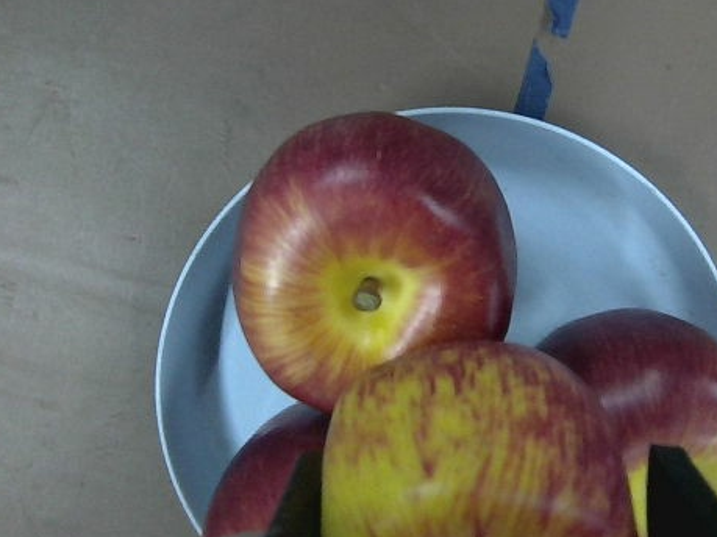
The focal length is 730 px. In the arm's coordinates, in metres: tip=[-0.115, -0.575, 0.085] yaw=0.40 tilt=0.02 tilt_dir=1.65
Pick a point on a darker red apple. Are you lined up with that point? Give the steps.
Darker red apple: pixel (670, 384)
Going straight down, the gripper lands at: (489, 483)
Offset right in the picture ≈ 0.045 m
Offset up in the picture ≈ 0.016 m
Picture right, in the arm's axes = (cos(yaw), sin(yaw)) = (cos(0.40), sin(0.40)) = (0.921, 0.389)
Picture up, in the arm's axes = (-sin(yaw), cos(yaw)) = (-0.389, 0.921)
Move = offset right × picture right + offset up × picture up = 0.045 × (0.921, 0.389) + 0.016 × (-0.389, 0.921) = (0.035, 0.032) m
Goal = tip + move = (-0.115, -0.575) + (0.035, 0.032) = (-0.080, -0.543) m
Distance to move = √(0.035² + 0.032²) = 0.047 m
Lined up (within 0.02 m)? 0.047 ≥ 0.02, so no
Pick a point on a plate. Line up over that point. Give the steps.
Plate: pixel (605, 242)
Going straight down, the gripper lands at: (489, 483)
Offset right in the picture ≈ 0.042 m
Offset up in the picture ≈ 0.044 m
Picture right, in the arm's axes = (cos(yaw), sin(yaw)) = (cos(0.40), sin(0.40)) = (0.921, 0.389)
Picture up, in the arm's axes = (-sin(yaw), cos(yaw)) = (-0.389, 0.921)
Move = offset right × picture right + offset up × picture up = 0.042 × (0.921, 0.389) + 0.044 × (-0.389, 0.921) = (0.022, 0.057) m
Goal = tip + move = (-0.115, -0.575) + (0.022, 0.057) = (-0.093, -0.518) m
Distance to move = √(0.022² + 0.057²) = 0.061 m
Lined up already (within 0.02 m)? 0.061 ≥ 0.02, so no
